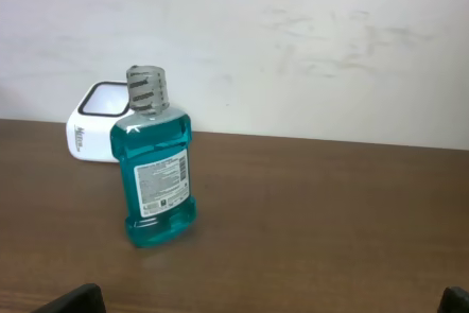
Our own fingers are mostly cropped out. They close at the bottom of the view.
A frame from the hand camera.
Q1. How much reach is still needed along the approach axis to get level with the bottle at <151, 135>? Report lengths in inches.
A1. Approximately 8.7 in

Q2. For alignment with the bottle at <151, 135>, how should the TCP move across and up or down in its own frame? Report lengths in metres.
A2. 0.107 m left and 0.022 m down

